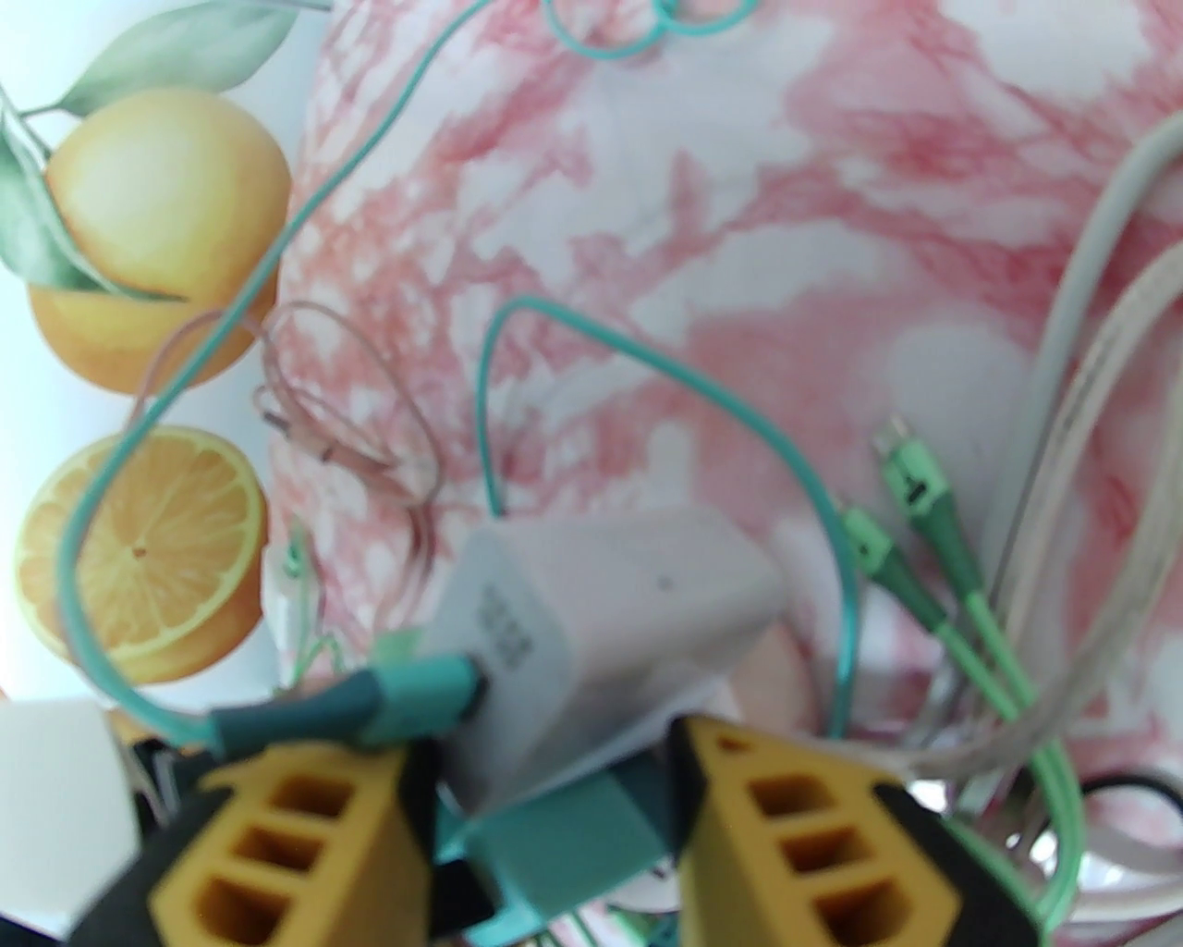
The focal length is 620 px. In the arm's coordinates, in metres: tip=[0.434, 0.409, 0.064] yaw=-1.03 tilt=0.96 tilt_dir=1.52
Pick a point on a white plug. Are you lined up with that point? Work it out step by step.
White plug: pixel (610, 600)
Spot straight below the gripper: (568, 754)
Gap right in the image ≈ 0.008 m
Gap up in the image ≈ 0.027 m
Image right, in the arm's axes = (cos(yaw), sin(yaw)) = (cos(-1.03), sin(-1.03)) = (0.515, -0.857)
Image up, in the arm's axes = (-sin(yaw), cos(yaw)) = (0.857, 0.515)
Move = gap right × image right + gap up × image up = 0.008 × (0.515, -0.857) + 0.027 × (0.857, 0.515) = (0.027, 0.007) m
Target = tip + move = (0.434, 0.409) + (0.027, 0.007) = (0.461, 0.416) m
Length of the move = √(0.027² + 0.007²) = 0.028 m
Lined up (within 0.02 m)? 0.028 ≥ 0.02, so no
